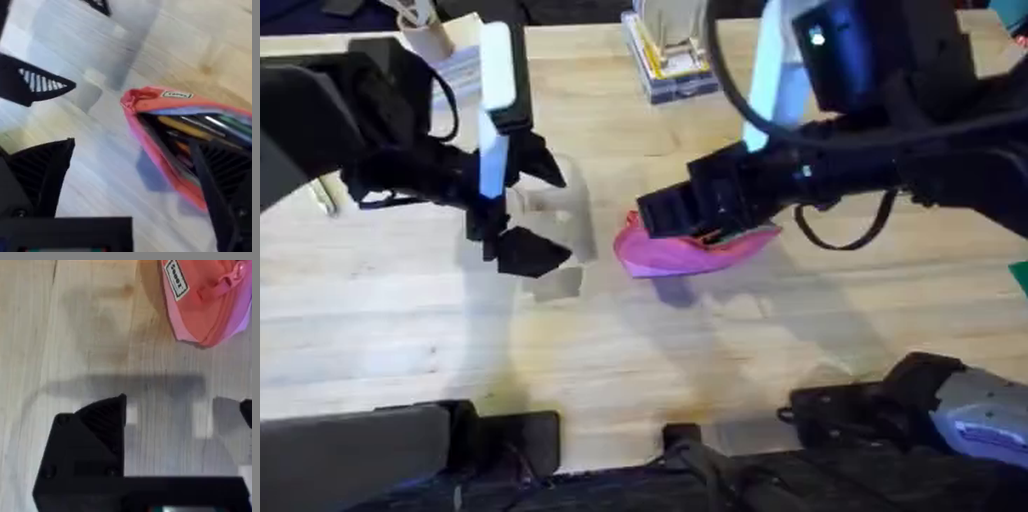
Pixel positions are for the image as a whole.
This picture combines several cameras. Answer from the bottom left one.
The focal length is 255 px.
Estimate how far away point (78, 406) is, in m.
0.275
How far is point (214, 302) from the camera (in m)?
0.214
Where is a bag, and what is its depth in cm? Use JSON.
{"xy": [208, 298], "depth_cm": 21.5}
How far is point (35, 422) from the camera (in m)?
0.274
